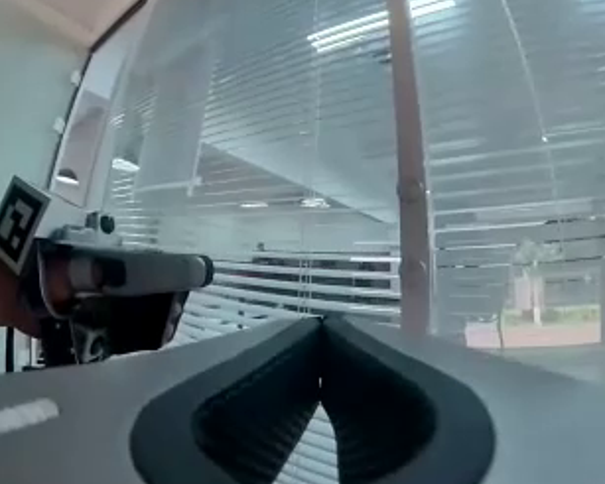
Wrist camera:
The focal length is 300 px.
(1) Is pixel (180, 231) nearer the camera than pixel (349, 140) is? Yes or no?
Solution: no
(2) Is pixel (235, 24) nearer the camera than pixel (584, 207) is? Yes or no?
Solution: no
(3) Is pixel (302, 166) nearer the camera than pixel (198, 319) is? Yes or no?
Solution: yes
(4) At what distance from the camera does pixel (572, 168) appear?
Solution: 24.0 centimetres
